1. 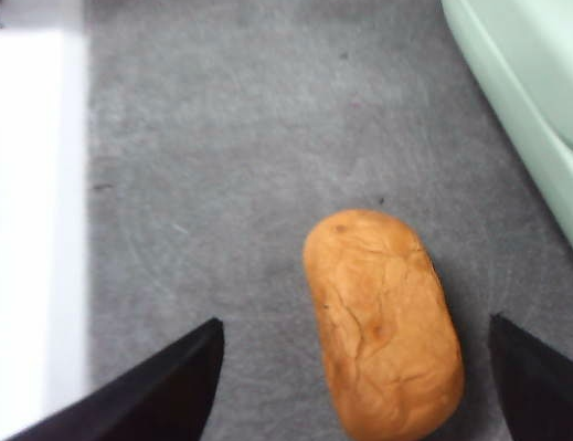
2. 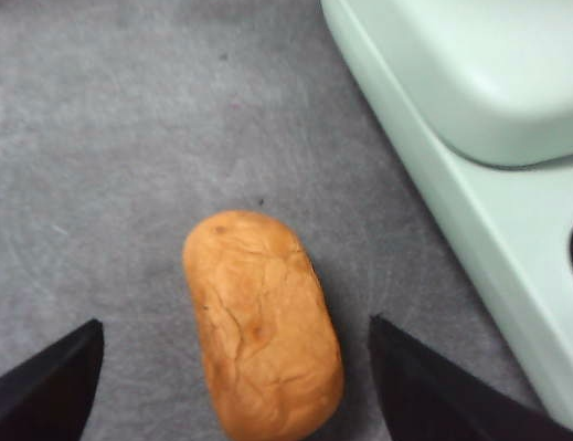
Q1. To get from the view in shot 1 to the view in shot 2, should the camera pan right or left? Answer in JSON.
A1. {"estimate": "right"}

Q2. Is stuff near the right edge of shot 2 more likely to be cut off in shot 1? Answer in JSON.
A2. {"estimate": "yes"}

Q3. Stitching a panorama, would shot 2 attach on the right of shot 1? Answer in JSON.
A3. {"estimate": "yes"}

